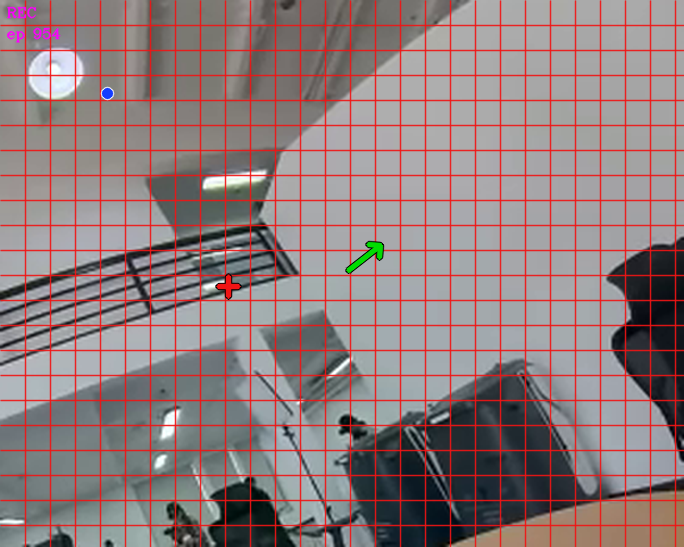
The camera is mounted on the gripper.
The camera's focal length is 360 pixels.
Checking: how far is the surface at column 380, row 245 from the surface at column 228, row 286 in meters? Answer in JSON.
{"result_m": 1.61}

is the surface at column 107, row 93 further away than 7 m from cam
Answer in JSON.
{"result": false}

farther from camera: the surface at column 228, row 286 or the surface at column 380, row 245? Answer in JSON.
{"result": "surface at column 228, row 286"}

